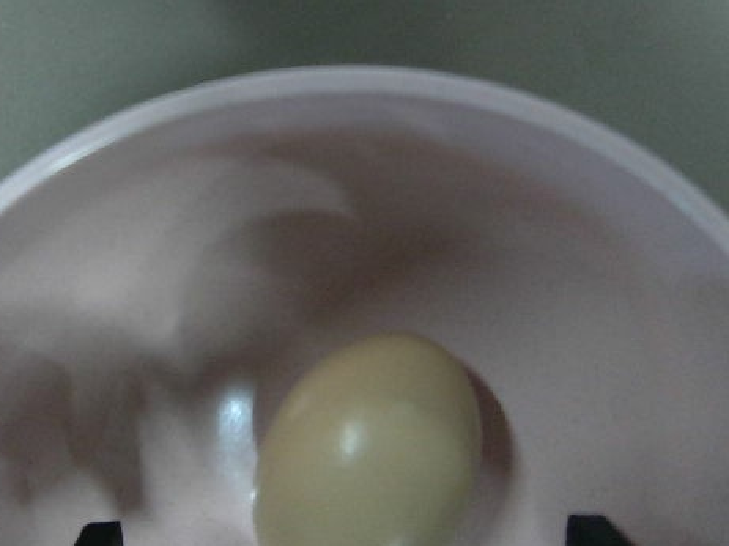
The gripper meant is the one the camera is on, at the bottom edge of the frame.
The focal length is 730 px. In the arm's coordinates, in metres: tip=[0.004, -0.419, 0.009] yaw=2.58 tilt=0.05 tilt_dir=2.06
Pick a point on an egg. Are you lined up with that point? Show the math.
Egg: pixel (370, 447)
Where the gripper would land: (339, 539)
Offset right in the image ≈ 0.004 m
Offset up in the image ≈ 0.030 m
Image right, in the arm's axes = (cos(yaw), sin(yaw)) = (cos(2.58), sin(2.58)) = (-0.846, 0.533)
Image up, in the arm's axes = (-sin(yaw), cos(yaw)) = (-0.533, -0.846)
Move = offset right × image right + offset up × image up = 0.004 × (-0.846, 0.533) + 0.030 × (-0.533, -0.846) = (-0.019, -0.023) m
Goal = tip + move = (0.004, -0.419) + (-0.019, -0.023) = (-0.015, -0.442) m
Length of the move = √((-0.019)² + (-0.023)²) = 0.030 m
Lined up (within 0.02 m)? 0.030 ≥ 0.02, so no
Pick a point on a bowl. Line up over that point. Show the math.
Bowl: pixel (87, 354)
Where the gripper would land: (339, 539)
Offset right in the image ≈ -0.052 m
Offset up in the image ≈ 0.044 m
Image right, in the arm's axes = (cos(yaw), sin(yaw)) = (cos(2.58), sin(2.58)) = (-0.846, 0.533)
Image up, in the arm's axes = (-sin(yaw), cos(yaw)) = (-0.533, -0.846)
Move = offset right × image right + offset up × image up = -0.052 × (-0.846, 0.533) + 0.044 × (-0.533, -0.846) = (0.021, -0.065) m
Goal = tip + move = (0.004, -0.419) + (0.021, -0.065) = (0.025, -0.484) m
Length of the move = √(0.021² + (-0.065)²) = 0.068 m
Lined up before moving (within 0.02 m)? 0.068 ≥ 0.02, so no
